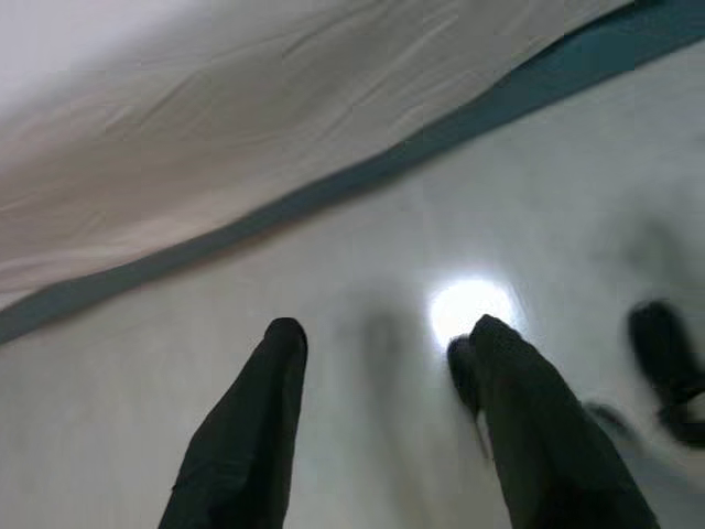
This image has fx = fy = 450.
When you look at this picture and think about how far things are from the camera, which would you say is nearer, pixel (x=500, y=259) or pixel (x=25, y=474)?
Pixel (x=500, y=259).
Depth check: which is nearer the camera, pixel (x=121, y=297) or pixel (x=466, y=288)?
Pixel (x=466, y=288).
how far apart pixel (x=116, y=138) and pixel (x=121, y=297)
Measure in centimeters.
Approx. 59.9cm.
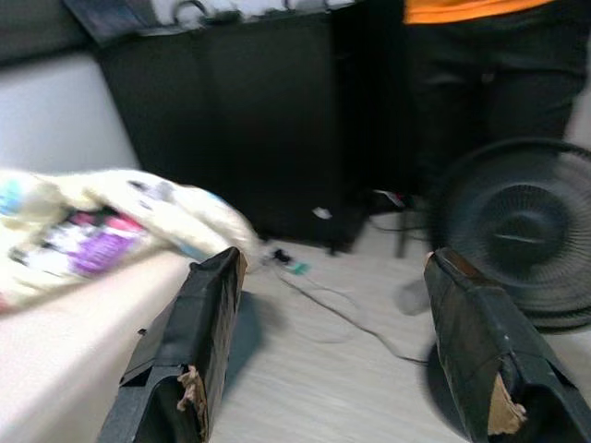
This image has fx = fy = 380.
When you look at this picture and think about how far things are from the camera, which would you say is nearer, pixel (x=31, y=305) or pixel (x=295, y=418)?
Pixel (x=31, y=305).
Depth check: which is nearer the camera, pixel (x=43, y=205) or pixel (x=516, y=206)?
Pixel (x=516, y=206).
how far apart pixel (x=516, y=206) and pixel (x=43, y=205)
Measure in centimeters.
Approx. 93.3cm.
